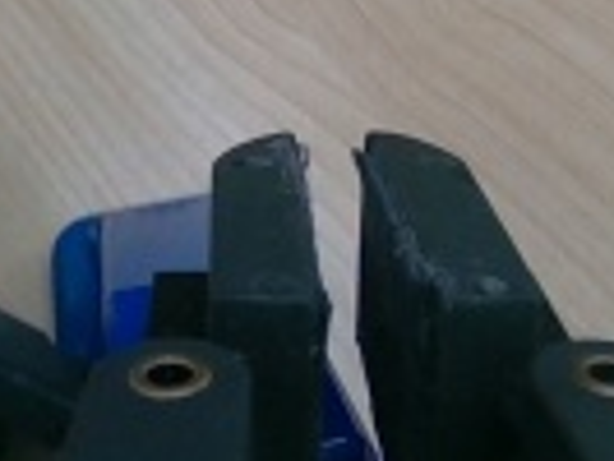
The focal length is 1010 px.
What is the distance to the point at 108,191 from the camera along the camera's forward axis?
9.33 inches

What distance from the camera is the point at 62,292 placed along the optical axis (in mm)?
211

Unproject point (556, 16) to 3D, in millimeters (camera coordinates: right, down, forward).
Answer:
(68, -59, 276)

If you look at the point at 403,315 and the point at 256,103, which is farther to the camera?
the point at 256,103

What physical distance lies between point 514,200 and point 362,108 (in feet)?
0.147

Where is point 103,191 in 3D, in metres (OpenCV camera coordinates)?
(-0.049, -0.009, 0.237)

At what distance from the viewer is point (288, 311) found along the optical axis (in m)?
0.076

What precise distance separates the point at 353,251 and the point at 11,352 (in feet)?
0.296

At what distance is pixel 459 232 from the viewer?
8.5cm

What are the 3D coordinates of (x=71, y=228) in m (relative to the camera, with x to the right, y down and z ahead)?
(-0.051, -0.001, 0.217)

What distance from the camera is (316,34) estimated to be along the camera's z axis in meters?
0.269

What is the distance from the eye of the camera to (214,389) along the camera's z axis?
70 millimetres

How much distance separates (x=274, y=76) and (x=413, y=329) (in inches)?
7.33

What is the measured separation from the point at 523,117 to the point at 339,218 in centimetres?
5.8

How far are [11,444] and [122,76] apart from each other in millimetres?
122

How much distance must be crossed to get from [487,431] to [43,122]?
0.628ft

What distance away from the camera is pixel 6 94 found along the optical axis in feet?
0.828

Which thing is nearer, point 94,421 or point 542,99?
point 94,421

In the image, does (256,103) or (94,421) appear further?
(256,103)

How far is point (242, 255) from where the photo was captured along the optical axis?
3.17 inches

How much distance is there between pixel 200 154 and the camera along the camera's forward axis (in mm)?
245
